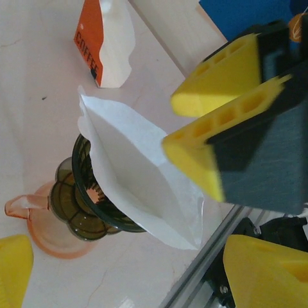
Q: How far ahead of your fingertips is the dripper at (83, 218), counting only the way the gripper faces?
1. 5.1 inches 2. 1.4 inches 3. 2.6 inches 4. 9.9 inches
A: 1.
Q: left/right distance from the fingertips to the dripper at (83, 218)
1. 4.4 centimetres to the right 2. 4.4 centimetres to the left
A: 2.
